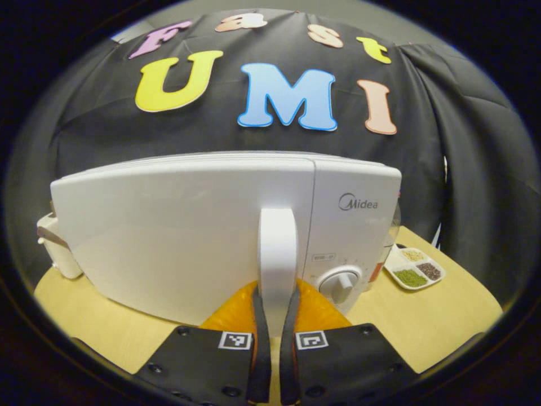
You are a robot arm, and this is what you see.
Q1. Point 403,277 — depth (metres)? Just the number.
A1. 0.290

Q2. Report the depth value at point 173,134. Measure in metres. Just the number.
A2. 0.518

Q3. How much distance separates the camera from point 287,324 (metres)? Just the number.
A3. 0.078

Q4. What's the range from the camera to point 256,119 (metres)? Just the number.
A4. 0.568

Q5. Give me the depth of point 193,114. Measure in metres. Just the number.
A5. 0.513

